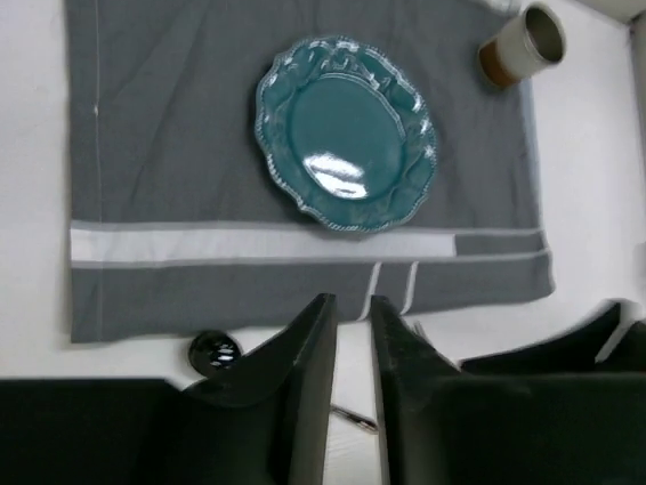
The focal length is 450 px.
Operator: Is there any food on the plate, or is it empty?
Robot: The plate is empty.
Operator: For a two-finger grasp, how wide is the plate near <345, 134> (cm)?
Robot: 20 centimeters
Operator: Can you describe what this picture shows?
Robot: Seen from above past dark gripper fingers, a shiny teal plate with a scalloped rim lies on a grey cloth with white stripes on a white surface, with a beige-and-brown cup at the upper right and a few small items near the gripper.
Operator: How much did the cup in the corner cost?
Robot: The photo can't tell us what the cup cost.
